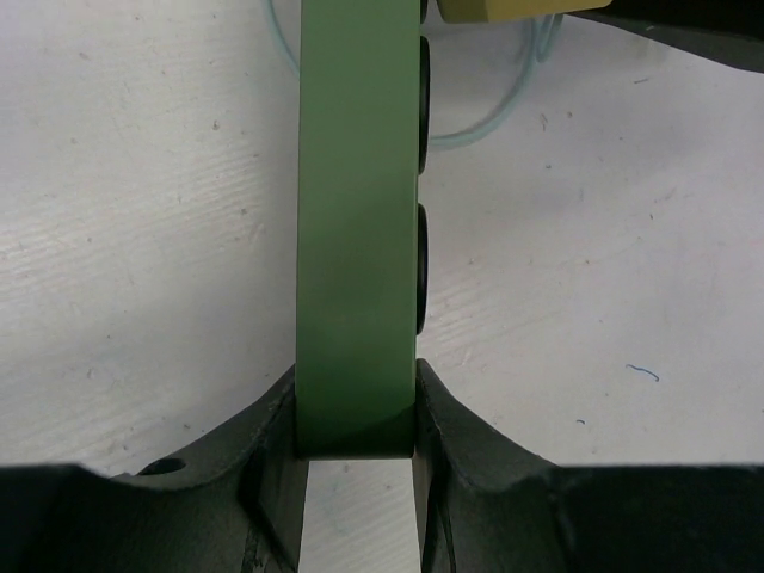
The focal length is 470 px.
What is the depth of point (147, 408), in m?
0.158
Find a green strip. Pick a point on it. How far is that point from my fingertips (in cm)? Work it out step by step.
Where the fingertips would meet: pixel (363, 367), depth ~ 14.8 cm
Green strip: pixel (359, 84), depth ~ 11.0 cm
Ahead = object depth - fingertip depth = 11.0 - 14.8 = -3.8 cm
Right of the fingertips ~ 0.1 cm
Down from the fingertips ~ -7.4 cm
Straight-line distance = sqrt(ahead**2 + right**2 + down**2) = sqrt((-3.8)**2 + 0.1**2 + (-7.4)**2) = 8.3 cm
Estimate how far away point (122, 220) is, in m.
0.154
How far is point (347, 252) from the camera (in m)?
0.109
